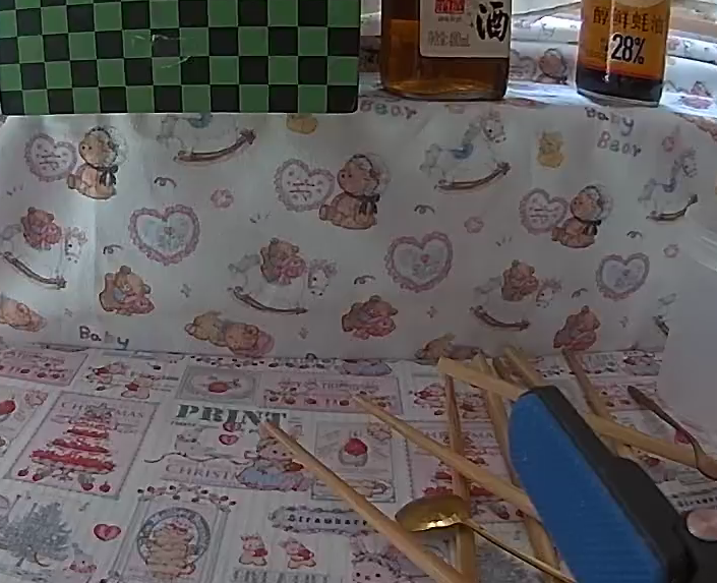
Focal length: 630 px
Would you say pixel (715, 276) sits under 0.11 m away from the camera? nope
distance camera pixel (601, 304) Somewhere near 0.364 m.
